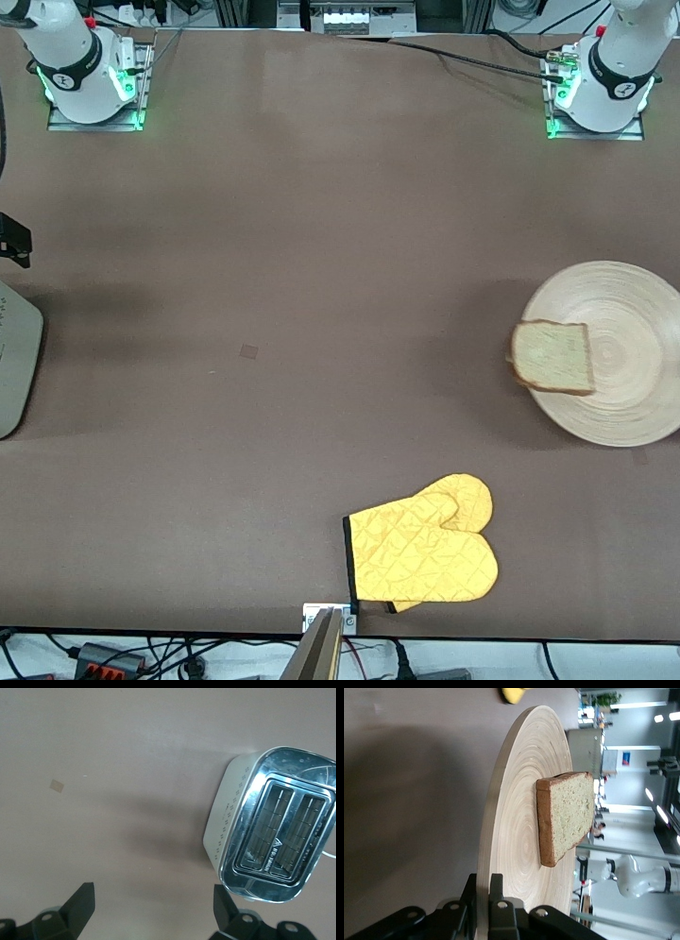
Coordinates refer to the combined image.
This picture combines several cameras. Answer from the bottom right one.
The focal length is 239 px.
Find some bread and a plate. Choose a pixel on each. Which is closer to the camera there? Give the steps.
Bread: at (566, 813), depth ~ 32.6 cm
Plate: at (517, 807), depth ~ 25.7 cm
Compare the depths: 25.7 < 32.6
Closer to the camera: plate
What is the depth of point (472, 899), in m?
0.131
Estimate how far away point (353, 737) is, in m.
0.184
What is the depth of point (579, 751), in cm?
118.6
